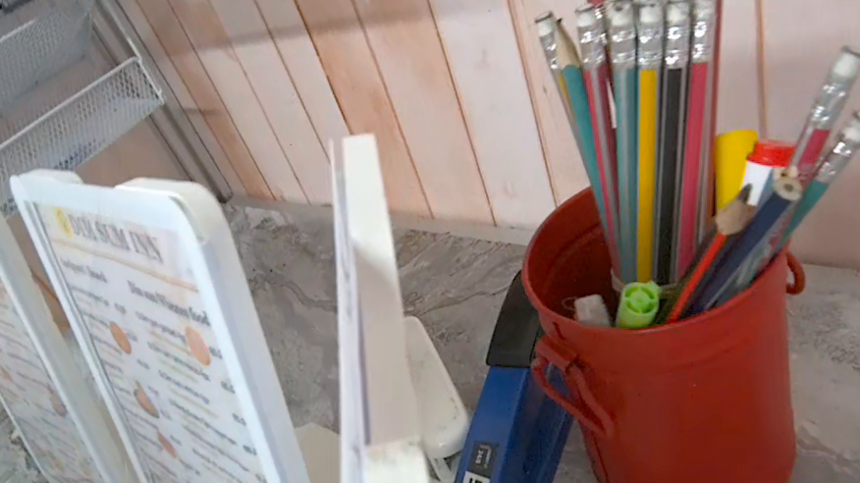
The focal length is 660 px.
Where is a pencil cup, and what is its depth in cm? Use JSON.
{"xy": [678, 395], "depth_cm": 23.8}
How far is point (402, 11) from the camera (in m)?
0.478
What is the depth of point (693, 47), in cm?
22.0
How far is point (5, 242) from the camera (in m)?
0.333
